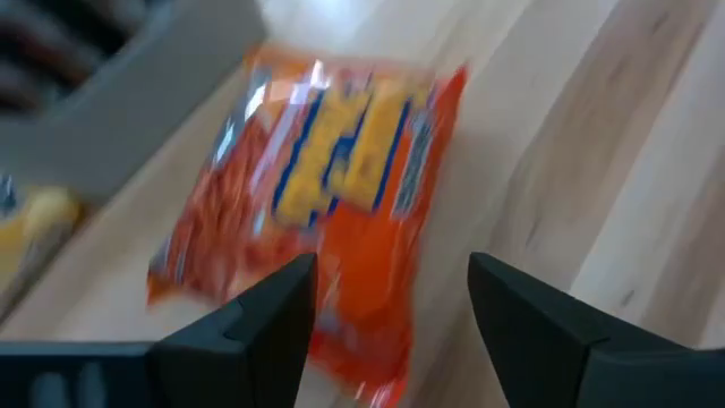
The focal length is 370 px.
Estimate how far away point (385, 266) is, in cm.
13.5
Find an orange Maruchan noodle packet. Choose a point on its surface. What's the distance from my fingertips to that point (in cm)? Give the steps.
Where the fingertips would meet: pixel (399, 271), depth ≈ 11.0 cm
Orange Maruchan noodle packet: pixel (315, 183), depth ≈ 15.1 cm
Ahead = object depth − fingertip depth = 15.1 − 11.0 = 4.1 cm
Right of the fingertips ≈ -3.0 cm
Down from the fingertips ≈ -2.9 cm
Straight-line distance = √(ahead² + right² + down²) = √(4.1² + (-3.0)² + (-2.9)²) = 5.8 cm
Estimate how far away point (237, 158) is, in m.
0.161
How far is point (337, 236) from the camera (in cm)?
14.1
